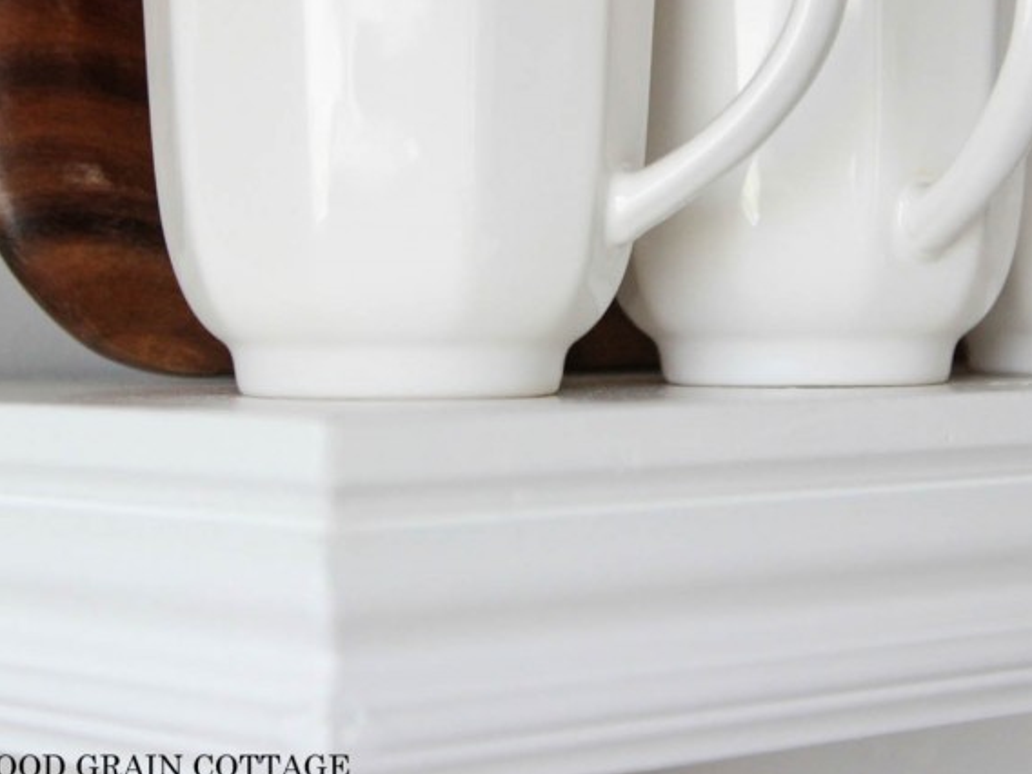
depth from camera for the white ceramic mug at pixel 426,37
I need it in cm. I'd estimate 50.3 cm.
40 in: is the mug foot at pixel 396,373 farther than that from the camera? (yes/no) no
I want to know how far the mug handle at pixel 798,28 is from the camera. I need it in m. Roughly 0.509 m.
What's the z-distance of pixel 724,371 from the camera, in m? Depth: 0.556 m.
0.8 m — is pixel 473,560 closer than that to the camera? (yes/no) yes
